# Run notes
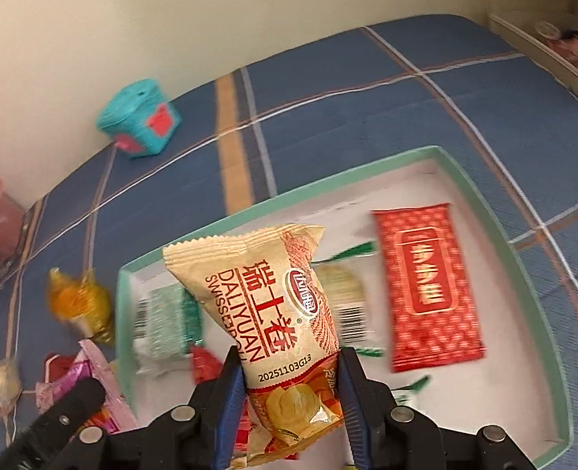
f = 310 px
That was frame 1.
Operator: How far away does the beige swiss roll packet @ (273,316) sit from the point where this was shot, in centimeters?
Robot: ~10.9 centimetres.
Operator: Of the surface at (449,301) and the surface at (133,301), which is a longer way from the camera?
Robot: The surface at (133,301).
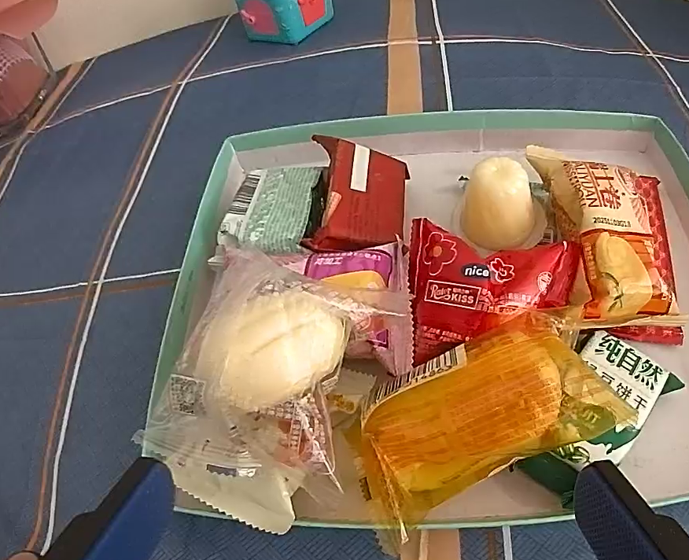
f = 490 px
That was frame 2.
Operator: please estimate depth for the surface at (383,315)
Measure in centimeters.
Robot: ~20.4 centimetres.
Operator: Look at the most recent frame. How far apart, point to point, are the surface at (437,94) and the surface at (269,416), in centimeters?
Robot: ~27.8 centimetres.
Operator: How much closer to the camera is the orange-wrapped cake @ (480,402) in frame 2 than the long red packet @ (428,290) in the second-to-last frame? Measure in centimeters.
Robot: 3.2 centimetres.
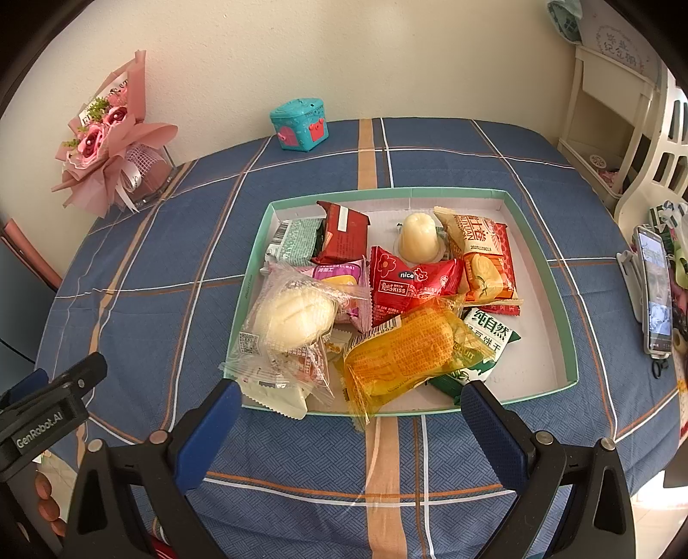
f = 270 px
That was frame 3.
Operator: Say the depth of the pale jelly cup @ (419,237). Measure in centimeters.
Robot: ~20.2 centimetres.
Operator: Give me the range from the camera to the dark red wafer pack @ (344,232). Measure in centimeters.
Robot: ~23.9 centimetres.
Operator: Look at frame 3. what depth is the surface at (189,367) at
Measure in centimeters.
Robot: ~22.8 centimetres.
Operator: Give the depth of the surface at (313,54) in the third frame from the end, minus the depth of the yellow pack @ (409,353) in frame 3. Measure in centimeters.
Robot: 23.9 centimetres.
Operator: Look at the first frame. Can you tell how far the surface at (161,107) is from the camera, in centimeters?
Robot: ~35.8 centimetres.
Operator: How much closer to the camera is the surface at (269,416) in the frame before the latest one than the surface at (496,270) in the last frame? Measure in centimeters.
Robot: 3.2 centimetres.
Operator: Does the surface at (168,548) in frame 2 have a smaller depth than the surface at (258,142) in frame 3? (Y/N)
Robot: Y.
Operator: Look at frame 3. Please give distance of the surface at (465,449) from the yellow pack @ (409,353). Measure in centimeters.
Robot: ~9.8 centimetres.
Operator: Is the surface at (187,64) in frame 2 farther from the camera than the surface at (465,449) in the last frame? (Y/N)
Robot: Y.
